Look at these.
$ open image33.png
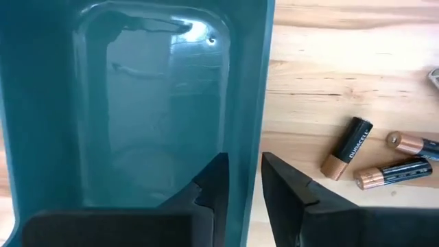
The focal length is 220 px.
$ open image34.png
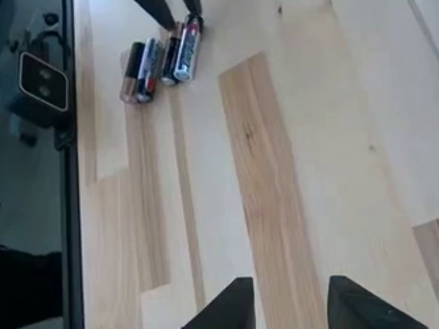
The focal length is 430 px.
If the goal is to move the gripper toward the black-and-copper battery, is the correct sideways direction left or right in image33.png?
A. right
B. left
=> A.
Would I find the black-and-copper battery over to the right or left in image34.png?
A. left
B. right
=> A.
